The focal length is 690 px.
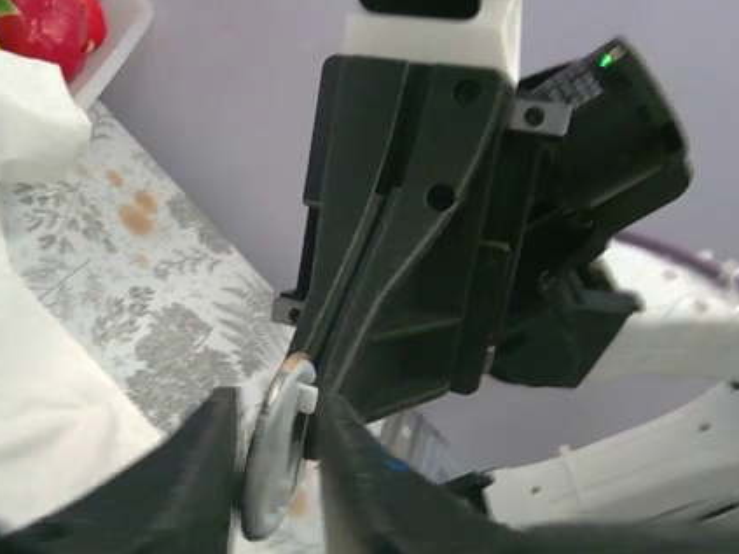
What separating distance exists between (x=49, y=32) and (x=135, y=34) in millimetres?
105

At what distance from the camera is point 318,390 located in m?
0.160

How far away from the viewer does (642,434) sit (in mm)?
500

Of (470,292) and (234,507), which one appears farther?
(470,292)

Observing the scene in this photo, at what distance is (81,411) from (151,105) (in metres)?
0.429

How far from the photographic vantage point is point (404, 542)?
69mm

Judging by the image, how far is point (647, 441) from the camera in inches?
19.48

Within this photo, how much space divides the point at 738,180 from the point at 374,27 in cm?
57.7

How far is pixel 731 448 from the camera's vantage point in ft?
1.530

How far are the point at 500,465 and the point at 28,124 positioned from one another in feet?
2.208

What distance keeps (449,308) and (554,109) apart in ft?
0.221

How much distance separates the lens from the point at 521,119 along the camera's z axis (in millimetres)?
218

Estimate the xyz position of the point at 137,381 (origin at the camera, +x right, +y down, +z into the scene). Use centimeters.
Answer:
(-18.5, 8.3, 52.5)

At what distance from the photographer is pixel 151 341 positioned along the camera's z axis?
0.568 meters

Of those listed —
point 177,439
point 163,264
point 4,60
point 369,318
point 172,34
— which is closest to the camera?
point 177,439

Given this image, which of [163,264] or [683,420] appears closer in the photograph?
[683,420]

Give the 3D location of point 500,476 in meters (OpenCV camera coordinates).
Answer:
(0.100, 0.153, 0.533)

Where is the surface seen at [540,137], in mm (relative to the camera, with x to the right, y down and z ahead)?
(52, -42, 221)

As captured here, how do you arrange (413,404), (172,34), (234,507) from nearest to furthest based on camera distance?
(234,507)
(413,404)
(172,34)

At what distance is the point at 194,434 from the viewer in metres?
0.110

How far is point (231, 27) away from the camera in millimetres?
731

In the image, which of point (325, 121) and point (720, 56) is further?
point (720, 56)
